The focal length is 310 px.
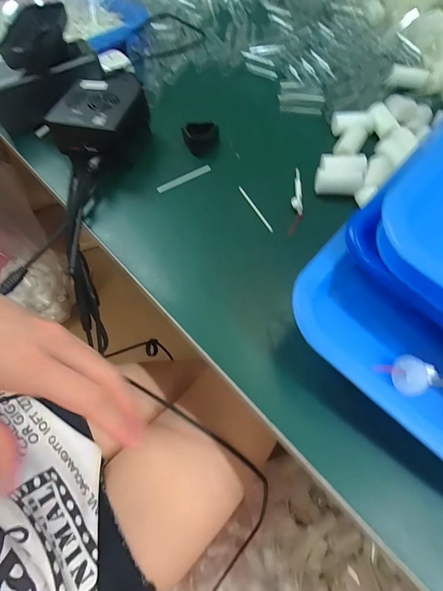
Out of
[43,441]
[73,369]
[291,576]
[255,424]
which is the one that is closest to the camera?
[73,369]

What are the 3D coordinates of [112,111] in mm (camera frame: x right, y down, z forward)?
(-106, -179, 309)

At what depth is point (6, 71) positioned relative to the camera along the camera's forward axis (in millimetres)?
318

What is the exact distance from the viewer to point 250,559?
0.48 metres

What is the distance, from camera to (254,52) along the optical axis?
42.9cm

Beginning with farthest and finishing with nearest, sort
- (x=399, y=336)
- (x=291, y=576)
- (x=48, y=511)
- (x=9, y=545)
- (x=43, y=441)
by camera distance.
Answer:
1. (x=291, y=576)
2. (x=43, y=441)
3. (x=48, y=511)
4. (x=9, y=545)
5. (x=399, y=336)

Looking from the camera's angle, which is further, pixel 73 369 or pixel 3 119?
pixel 3 119

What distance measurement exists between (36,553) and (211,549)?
14.75 inches

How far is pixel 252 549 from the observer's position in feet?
1.63

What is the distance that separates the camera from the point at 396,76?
38.4cm

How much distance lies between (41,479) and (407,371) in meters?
0.34

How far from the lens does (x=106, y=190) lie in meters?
0.32

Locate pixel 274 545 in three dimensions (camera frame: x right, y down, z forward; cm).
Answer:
(8.4, 39.5, 48.7)

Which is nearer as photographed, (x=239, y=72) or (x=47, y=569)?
(x=47, y=569)

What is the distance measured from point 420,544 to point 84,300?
0.35 metres

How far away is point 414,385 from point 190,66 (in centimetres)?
46.1

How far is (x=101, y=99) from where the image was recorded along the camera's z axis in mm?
315

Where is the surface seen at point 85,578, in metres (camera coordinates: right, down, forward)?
(-0.123, 0.256, 0.280)

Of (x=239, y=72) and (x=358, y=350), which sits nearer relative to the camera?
(x=358, y=350)

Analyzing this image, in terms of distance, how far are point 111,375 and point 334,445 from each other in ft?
0.54

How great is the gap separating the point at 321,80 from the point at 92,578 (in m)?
0.59

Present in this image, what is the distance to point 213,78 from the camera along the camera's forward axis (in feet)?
1.32

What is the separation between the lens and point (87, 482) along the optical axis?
31.9 cm
